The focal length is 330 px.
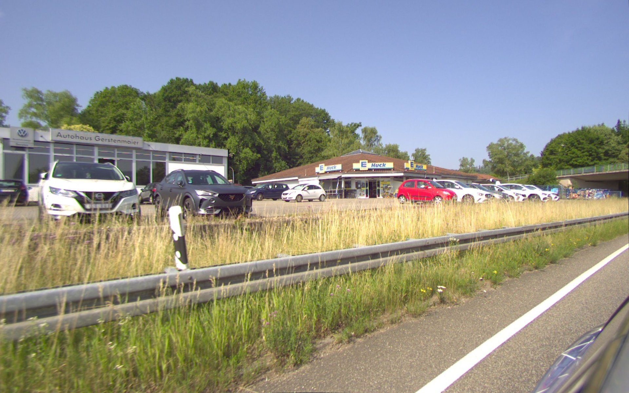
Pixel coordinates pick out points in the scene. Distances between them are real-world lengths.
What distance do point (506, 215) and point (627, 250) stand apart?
298cm

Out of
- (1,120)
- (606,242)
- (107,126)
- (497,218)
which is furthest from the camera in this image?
(107,126)

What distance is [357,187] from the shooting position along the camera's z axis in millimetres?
44979

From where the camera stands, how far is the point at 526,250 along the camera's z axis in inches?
266

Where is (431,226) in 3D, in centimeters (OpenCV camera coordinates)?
(275, 73, 734)

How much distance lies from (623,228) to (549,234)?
7461mm

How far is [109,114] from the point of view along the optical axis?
249 ft

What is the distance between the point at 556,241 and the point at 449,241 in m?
4.60

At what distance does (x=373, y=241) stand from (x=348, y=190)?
112 ft

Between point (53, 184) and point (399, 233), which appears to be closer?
point (399, 233)

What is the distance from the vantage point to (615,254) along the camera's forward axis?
8.10 metres

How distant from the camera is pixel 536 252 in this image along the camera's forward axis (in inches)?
271

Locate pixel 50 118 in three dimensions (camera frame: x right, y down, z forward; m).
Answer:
(-52.46, -14.42, 65.66)

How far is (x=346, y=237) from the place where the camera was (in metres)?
6.01

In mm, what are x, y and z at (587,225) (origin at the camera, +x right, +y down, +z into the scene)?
(8607, 980, 10097)

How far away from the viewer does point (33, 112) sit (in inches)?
2541

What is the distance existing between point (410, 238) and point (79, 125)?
72.6 m

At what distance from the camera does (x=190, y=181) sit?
954 centimetres

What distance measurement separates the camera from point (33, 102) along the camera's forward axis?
65.3 metres

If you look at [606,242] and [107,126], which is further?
[107,126]

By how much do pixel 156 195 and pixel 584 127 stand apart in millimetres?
89382

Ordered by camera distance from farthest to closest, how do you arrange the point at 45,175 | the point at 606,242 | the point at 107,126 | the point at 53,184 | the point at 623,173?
the point at 107,126 > the point at 623,173 > the point at 606,242 > the point at 45,175 > the point at 53,184

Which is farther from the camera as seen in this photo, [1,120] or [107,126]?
[107,126]
